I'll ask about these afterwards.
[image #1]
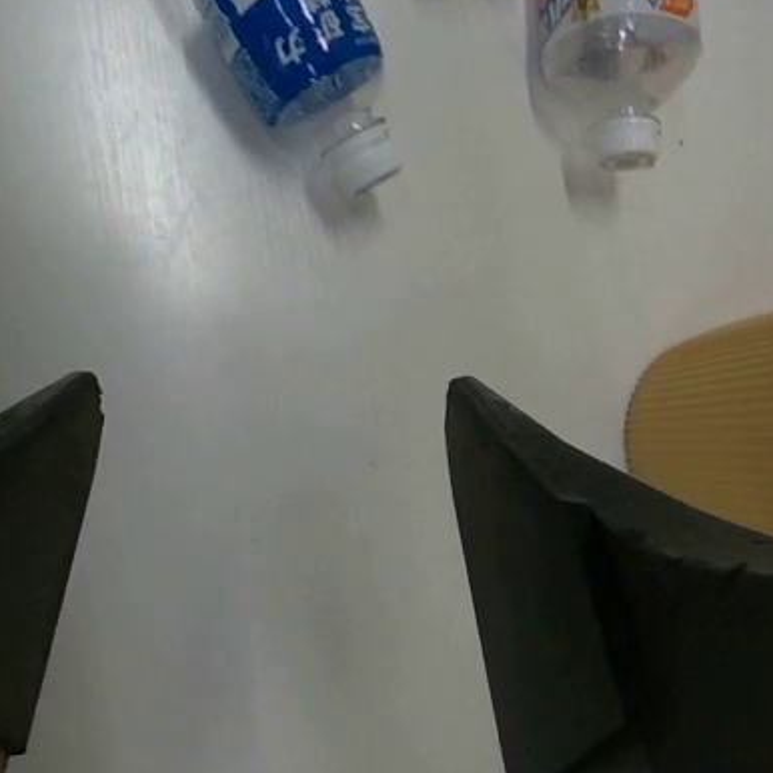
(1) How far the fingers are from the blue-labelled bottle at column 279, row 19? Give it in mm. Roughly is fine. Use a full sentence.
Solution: Measured at the fingertips, my distance to the blue-labelled bottle at column 279, row 19 is 210 millimeters.
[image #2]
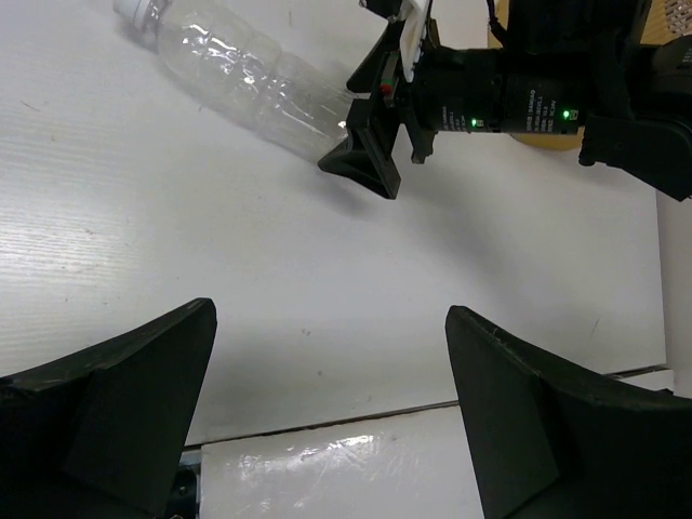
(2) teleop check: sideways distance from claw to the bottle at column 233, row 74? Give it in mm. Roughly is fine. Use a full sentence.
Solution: To be in line with the bottle at column 233, row 74, the fingertips should slide 93 millimeters left.
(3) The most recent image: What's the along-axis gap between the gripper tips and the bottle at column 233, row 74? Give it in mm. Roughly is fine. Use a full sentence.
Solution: The approach-axis offset between the TCP and the bottle at column 233, row 74 is 272 millimeters.
